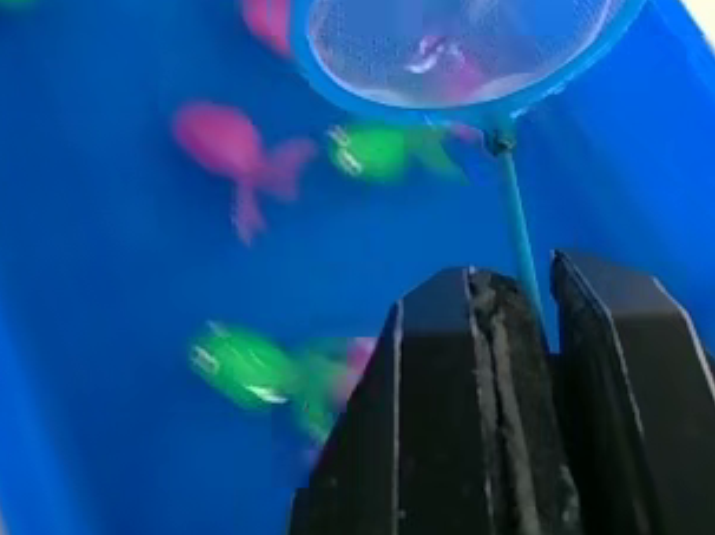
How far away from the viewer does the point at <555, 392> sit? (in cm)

roughly 7.4 cm

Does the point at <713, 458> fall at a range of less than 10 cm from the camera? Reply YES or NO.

YES

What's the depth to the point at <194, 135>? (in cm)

roughly 24.7 cm

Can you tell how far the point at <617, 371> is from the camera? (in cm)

roughly 6.7 cm

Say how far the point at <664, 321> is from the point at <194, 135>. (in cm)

roughly 19.2 cm

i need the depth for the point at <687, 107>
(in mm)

roughly 239 mm

